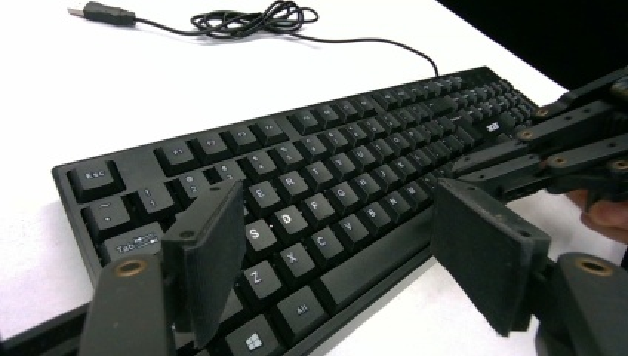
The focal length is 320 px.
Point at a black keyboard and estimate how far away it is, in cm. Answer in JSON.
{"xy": [338, 162], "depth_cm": 19.8}
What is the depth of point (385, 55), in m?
0.36
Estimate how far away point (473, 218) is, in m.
0.08
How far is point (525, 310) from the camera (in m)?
0.07
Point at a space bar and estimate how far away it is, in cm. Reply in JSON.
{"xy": [345, 282], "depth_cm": 15.3}
